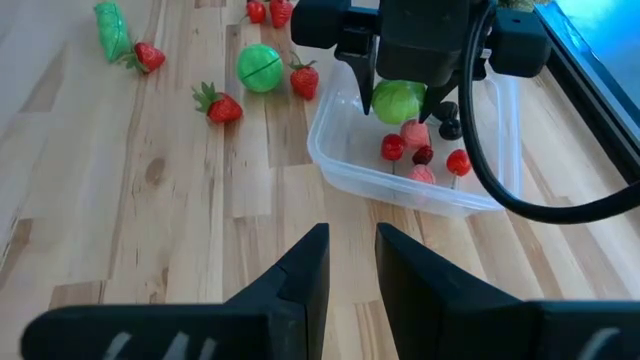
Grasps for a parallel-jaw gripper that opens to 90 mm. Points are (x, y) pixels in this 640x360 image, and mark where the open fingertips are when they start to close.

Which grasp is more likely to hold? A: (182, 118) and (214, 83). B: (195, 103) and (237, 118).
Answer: A

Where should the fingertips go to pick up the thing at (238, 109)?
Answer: [[196, 84], [234, 130]]

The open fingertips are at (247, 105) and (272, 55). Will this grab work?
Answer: Yes

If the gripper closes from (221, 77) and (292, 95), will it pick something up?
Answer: No

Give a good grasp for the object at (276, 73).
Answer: [[229, 82], [292, 75]]

